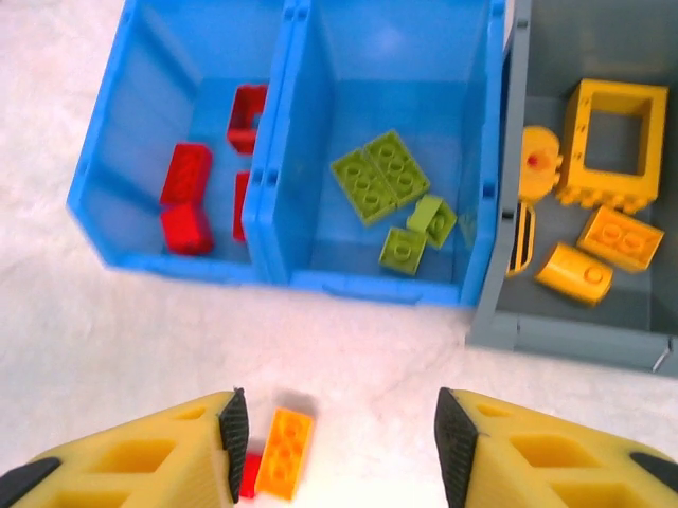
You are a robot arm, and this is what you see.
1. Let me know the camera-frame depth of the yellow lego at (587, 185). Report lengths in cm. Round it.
~33 cm
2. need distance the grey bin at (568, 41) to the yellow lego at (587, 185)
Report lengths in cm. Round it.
~11 cm
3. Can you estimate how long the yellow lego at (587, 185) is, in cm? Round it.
~10 cm
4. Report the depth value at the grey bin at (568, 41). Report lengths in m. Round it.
~0.32 m
